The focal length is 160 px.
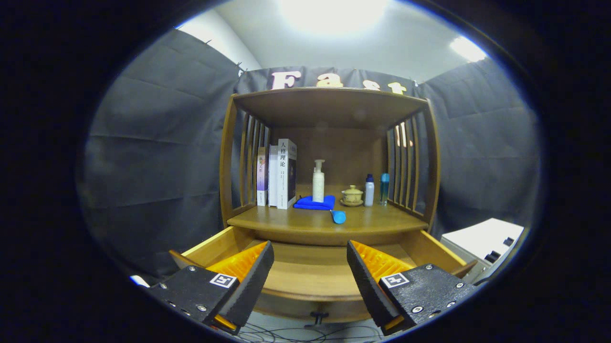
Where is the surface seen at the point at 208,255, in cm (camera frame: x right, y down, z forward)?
(-21.1, 18.6, 23.7)

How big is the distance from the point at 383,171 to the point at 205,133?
1103 millimetres

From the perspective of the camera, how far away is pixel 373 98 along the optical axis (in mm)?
340

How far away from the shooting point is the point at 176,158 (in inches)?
25.60

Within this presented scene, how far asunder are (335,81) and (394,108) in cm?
105.4

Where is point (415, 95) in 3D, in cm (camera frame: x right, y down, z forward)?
(102.0, -91.3, 102.3)

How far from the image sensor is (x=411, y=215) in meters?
0.39

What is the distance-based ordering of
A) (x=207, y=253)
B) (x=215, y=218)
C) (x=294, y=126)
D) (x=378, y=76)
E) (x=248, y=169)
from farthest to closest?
(x=378, y=76) > (x=215, y=218) > (x=294, y=126) > (x=248, y=169) > (x=207, y=253)

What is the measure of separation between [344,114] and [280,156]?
0.27 metres

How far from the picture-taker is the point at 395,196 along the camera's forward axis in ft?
1.77

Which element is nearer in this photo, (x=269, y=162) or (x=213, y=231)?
(x=269, y=162)

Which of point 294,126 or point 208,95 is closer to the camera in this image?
point 294,126

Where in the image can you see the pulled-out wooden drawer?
[310,274]

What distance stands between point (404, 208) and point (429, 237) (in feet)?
0.64

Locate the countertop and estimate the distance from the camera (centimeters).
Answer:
[286, 222], 38.2 centimeters

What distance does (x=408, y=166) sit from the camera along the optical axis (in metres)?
0.44

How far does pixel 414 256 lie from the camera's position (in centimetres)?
28.7

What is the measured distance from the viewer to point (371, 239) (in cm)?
40.8

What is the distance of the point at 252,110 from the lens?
1.441 ft
